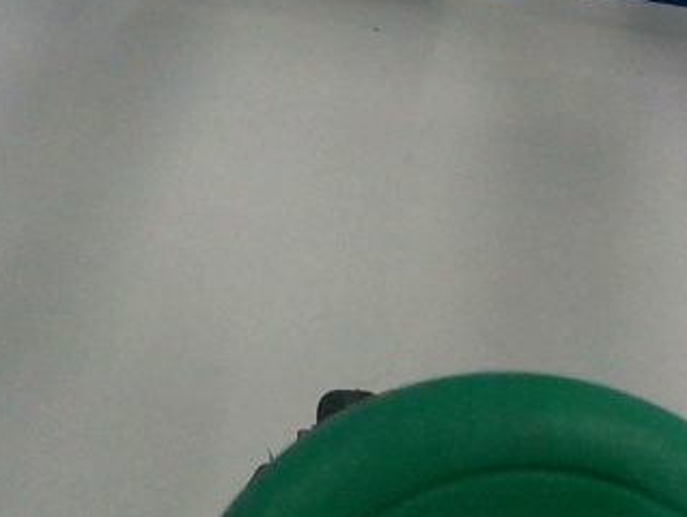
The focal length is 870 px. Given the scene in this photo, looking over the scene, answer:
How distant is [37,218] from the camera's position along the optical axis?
35.0cm

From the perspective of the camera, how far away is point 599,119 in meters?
0.414

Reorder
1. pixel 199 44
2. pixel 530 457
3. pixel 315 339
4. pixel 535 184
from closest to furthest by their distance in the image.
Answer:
pixel 530 457, pixel 315 339, pixel 535 184, pixel 199 44

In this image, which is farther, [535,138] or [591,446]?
[535,138]

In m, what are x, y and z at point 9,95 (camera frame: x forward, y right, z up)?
(0.402, -0.155, 0.075)

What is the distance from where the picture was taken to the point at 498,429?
74 mm

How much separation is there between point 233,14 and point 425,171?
148 mm

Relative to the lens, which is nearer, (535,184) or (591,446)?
(591,446)

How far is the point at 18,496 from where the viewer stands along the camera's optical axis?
0.264 metres

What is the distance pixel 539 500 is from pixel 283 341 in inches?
9.68

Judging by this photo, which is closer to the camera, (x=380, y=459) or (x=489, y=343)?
(x=380, y=459)

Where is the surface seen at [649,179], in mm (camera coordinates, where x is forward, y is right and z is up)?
(388, 135, 34)

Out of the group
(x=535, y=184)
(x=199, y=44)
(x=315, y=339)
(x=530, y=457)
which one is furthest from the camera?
(x=199, y=44)

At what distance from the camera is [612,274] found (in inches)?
13.73

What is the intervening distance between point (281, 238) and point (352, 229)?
0.096 feet

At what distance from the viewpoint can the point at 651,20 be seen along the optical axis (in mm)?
474

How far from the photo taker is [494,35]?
0.454m

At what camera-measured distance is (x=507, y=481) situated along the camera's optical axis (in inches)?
2.85

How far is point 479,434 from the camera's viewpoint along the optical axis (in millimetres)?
74

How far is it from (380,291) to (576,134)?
0.137 m

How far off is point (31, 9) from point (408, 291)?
26.0cm

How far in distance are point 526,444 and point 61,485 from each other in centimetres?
22.7

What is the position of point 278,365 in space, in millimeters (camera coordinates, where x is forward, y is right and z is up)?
(307, -23, -38)
